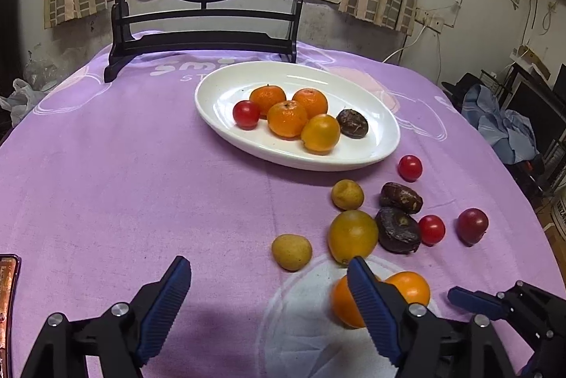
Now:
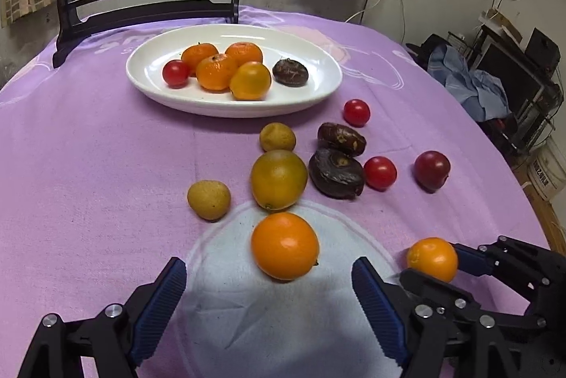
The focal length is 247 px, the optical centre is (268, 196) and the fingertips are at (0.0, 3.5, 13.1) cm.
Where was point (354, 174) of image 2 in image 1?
[414, 233]
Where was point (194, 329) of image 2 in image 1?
[274, 368]
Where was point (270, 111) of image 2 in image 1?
[340, 167]
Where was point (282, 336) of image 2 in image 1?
[349, 374]
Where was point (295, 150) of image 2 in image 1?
[362, 206]
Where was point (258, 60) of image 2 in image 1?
[325, 109]
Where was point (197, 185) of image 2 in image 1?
[282, 238]
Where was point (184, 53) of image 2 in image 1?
[253, 93]
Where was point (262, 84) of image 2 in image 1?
[333, 138]
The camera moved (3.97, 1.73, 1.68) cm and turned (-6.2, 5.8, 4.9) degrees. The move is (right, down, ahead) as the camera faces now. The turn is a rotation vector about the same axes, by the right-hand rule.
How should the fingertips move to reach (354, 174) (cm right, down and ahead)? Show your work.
In image 1: (414, 233)
Lens distortion: too large to triangulate
Estimated depth: about 17.6 cm
Right of the camera: about 6.5 cm
Down from the camera: about -1.7 cm
Offset = (right, down, depth) - fingertips = (6.5, -1.7, 17.6) - (0.0, 3.5, 13.1) = (6.5, -5.2, 4.5) cm
If I closed now, would that point be between the fingertips? no
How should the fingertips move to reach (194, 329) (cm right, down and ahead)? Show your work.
In image 1: (274, 368)
Lens distortion: too large to triangulate
Estimated depth: about 11.8 cm
Right of the camera: about -4.1 cm
Down from the camera: about 7.3 cm
Offset = (right, down, depth) - fingertips = (-4.1, 7.3, 11.8) - (0.0, 3.5, 13.1) = (-4.1, 3.8, -1.3) cm
If I closed now, would that point be between the fingertips? no
